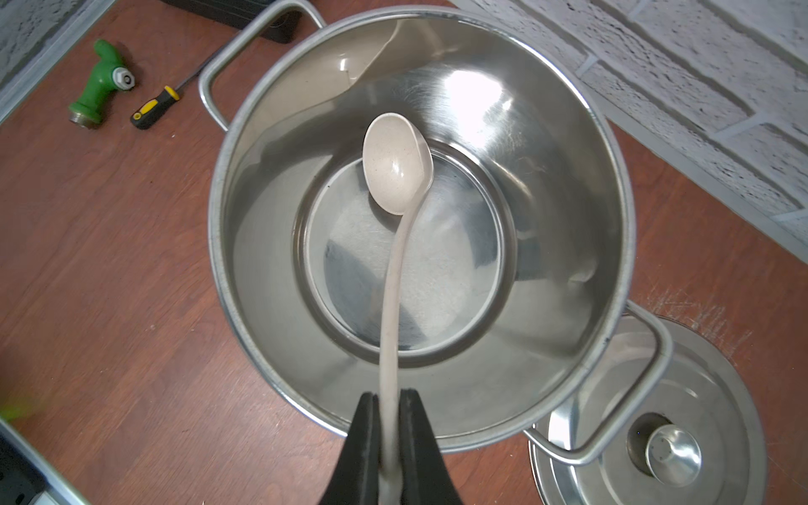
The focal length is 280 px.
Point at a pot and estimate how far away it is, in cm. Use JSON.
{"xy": [520, 260], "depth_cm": 30.5}
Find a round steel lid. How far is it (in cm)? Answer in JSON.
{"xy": [688, 451], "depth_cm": 29.2}
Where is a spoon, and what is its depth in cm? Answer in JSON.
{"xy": [397, 156], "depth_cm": 25.9}
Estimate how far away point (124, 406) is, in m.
0.313
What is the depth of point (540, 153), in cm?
23.4
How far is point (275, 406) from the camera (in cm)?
31.6
